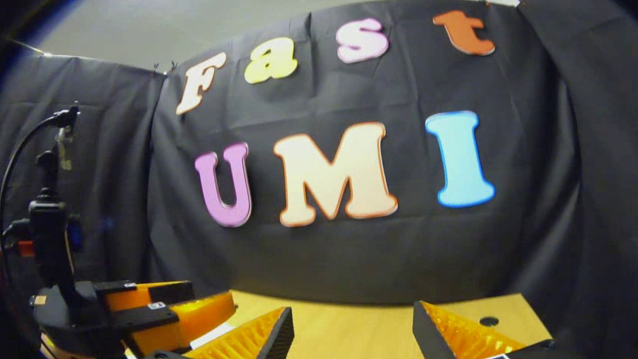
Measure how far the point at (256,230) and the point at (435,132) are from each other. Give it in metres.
0.691 m or so.
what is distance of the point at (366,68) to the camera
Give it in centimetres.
Close to 76.8 cm.
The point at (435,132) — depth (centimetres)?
66.8 cm from the camera.
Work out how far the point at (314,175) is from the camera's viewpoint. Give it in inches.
Roughly 30.4 in.
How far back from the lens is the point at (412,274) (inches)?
I'd say 25.8 in.
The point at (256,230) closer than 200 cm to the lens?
Yes
